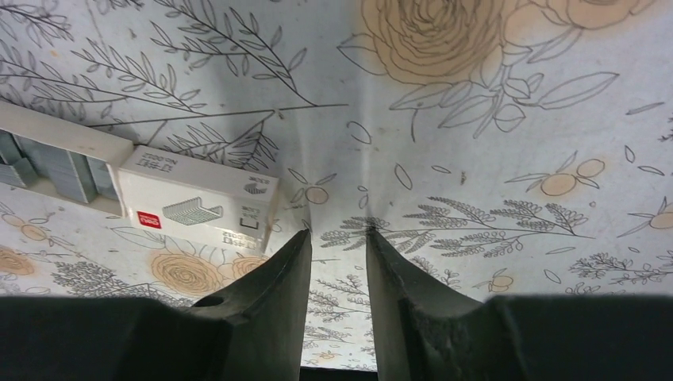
1. Estimate the distance between the camera and the point at 147,109.
11.9 cm
2. Estimate the distance between the camera and the point at 417,296.
7.6 cm
3. Estimate the distance between the camera and the point at 490,284.
16.6 cm
4. Estimate the distance between the camera and the point at 29,263.
19.3 cm
